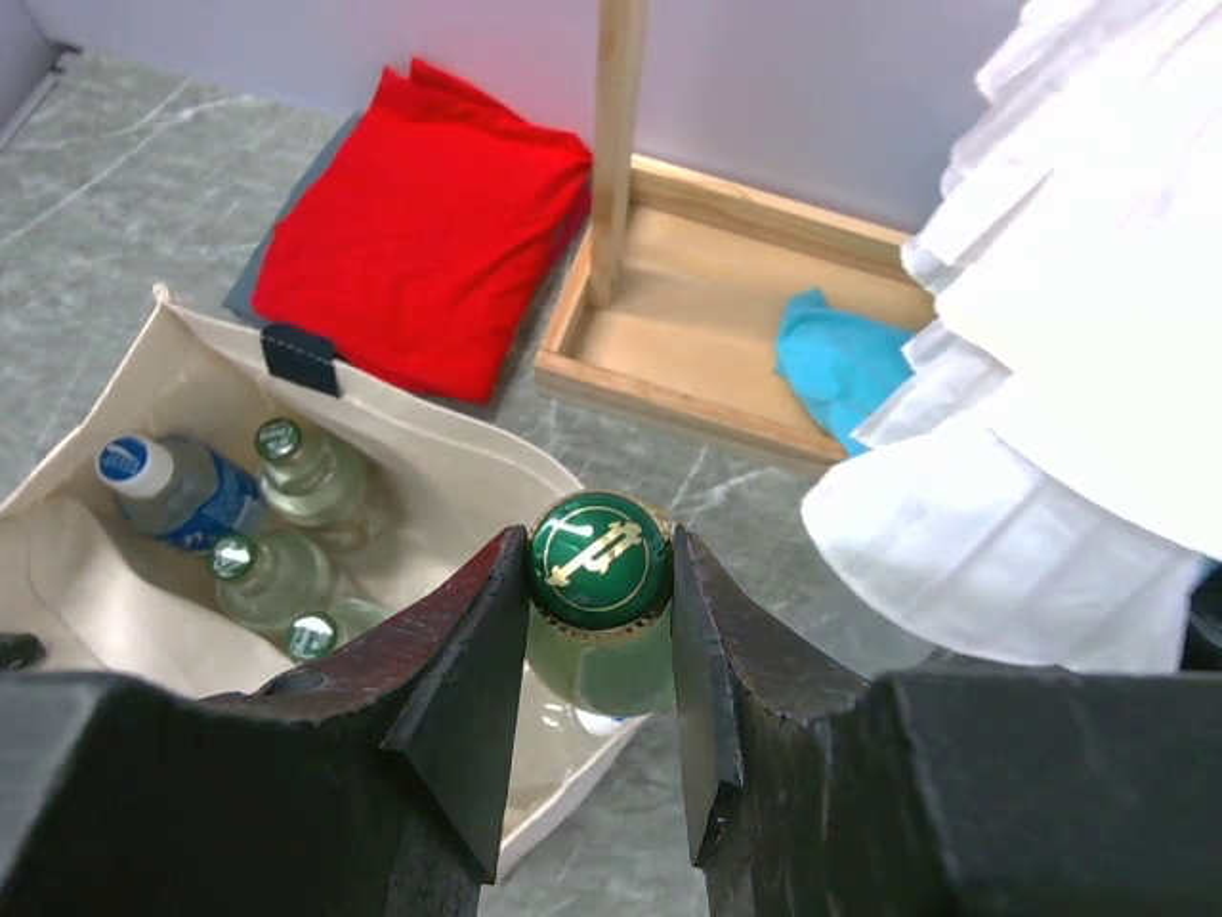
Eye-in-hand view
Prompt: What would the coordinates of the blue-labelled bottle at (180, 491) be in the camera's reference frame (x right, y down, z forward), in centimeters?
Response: (-25.0, 2.1, 41.7)

